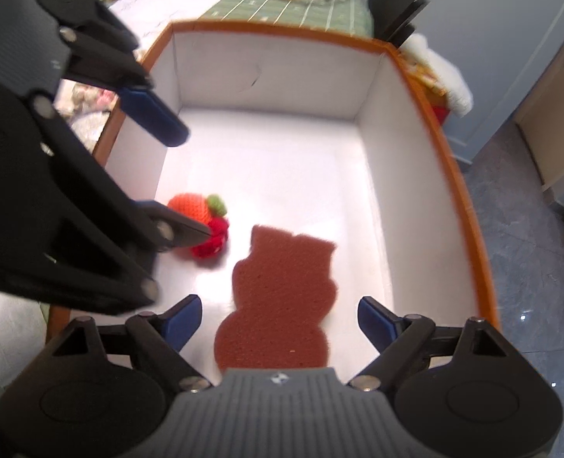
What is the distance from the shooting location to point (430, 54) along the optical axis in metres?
0.749

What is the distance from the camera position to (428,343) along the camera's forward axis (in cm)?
8.1

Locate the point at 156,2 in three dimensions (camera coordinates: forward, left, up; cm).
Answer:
(47.8, 29.0, 53.0)

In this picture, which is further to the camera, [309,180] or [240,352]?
[309,180]

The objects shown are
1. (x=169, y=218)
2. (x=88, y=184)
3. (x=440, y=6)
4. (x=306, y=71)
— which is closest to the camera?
(x=88, y=184)

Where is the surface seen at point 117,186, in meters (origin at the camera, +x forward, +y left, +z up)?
(0.082, 0.053, 0.014)

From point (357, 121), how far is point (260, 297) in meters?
0.241

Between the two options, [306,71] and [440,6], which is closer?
[306,71]

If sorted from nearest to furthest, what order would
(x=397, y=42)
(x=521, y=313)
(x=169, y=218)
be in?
(x=169, y=218) → (x=397, y=42) → (x=521, y=313)

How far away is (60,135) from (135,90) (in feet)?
0.233

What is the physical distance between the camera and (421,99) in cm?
19.3

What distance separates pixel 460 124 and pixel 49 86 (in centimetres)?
152.8

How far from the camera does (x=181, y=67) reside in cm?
25.3

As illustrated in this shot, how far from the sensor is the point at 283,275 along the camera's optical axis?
203 mm

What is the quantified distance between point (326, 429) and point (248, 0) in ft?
2.383

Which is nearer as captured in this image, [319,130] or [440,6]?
[319,130]

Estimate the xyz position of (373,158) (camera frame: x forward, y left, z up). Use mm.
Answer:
(284, -94, 72)

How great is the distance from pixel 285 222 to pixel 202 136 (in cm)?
13.1

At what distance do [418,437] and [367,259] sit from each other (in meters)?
0.220

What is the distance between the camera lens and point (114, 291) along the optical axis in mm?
70

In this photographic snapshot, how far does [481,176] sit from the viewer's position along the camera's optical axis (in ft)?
4.684

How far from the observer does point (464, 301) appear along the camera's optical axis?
14.0 centimetres

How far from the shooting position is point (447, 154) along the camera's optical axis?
0.167 meters
